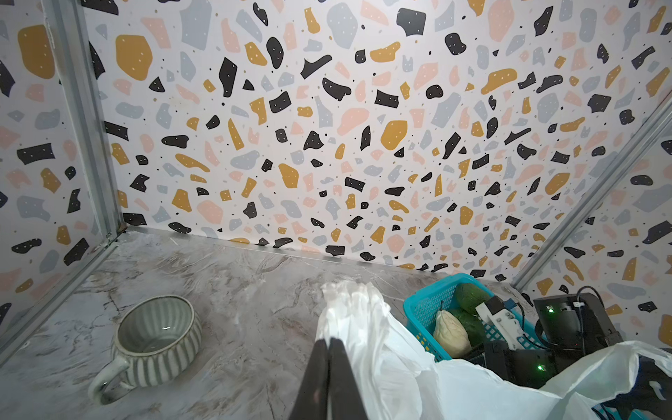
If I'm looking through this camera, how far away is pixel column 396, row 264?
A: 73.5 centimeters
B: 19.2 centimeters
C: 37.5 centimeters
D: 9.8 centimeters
A
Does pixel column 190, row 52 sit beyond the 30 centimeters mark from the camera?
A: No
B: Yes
B
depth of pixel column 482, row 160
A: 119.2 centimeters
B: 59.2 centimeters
B
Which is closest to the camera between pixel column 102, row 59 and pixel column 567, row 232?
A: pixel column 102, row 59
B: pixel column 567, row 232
A
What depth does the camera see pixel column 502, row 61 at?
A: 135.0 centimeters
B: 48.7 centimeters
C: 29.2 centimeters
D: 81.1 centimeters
B
